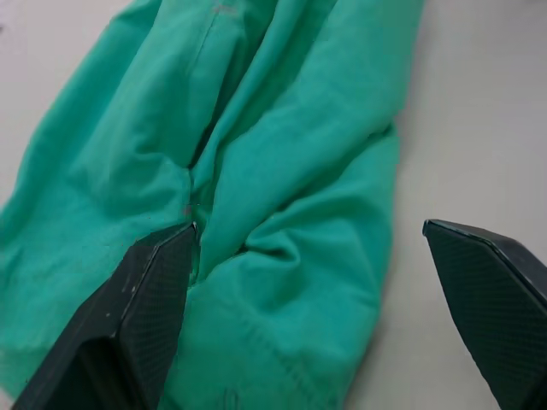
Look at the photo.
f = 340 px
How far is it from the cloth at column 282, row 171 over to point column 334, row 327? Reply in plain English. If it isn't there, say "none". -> Straight line: 51 millimeters.
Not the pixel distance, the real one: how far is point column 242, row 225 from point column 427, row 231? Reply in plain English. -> About 56 millimeters apart.
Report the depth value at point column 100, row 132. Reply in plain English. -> Close to 135 millimeters.
